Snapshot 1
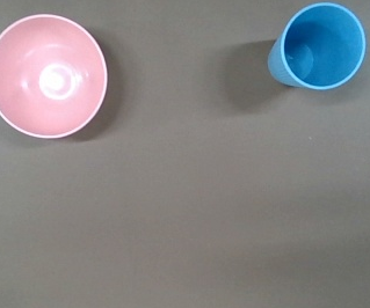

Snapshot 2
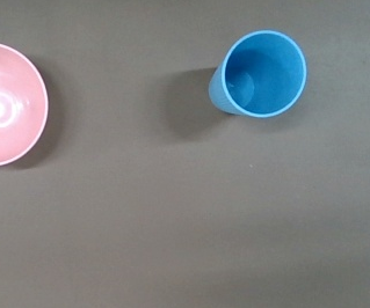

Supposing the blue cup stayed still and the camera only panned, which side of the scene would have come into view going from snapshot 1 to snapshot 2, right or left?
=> Right.
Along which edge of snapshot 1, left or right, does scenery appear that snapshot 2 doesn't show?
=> Left.
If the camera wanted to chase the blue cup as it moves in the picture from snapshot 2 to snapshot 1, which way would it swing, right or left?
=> Right.
